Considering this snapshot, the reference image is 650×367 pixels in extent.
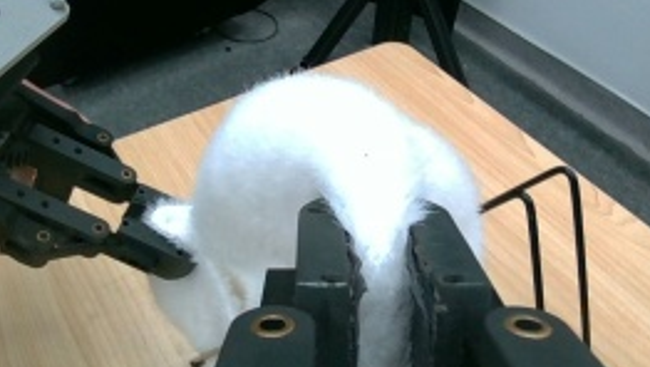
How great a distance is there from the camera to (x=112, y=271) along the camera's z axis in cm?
39.1

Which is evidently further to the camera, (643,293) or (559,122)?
(559,122)

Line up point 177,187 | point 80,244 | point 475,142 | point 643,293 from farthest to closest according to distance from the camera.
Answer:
1. point 475,142
2. point 177,187
3. point 643,293
4. point 80,244

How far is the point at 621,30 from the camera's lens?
4.361ft

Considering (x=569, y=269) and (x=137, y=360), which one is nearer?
(x=137, y=360)

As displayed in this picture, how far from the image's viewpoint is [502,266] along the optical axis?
0.402 meters

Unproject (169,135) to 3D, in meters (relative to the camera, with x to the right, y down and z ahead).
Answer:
(-0.142, -0.044, 0.495)

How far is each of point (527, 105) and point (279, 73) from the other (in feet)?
2.307

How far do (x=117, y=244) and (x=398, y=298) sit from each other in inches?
6.91

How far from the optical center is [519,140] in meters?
0.501

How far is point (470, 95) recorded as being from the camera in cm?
54.5

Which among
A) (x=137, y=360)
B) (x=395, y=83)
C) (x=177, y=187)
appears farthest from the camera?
(x=395, y=83)

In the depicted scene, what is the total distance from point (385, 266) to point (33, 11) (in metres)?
0.170

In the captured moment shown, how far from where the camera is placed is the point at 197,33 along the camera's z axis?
156.0cm

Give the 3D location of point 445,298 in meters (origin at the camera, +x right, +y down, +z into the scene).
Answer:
(0.017, 0.016, 0.076)

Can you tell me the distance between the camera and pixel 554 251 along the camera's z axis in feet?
1.356

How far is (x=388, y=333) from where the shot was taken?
9.1cm

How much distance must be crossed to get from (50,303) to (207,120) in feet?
0.707

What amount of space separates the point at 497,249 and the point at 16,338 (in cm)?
34.7

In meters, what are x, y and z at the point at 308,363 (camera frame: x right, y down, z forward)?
(-0.002, 0.021, 0.061)

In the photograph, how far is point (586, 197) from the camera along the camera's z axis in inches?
17.85

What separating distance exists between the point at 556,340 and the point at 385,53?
21.74 inches

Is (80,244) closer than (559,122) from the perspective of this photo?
Yes
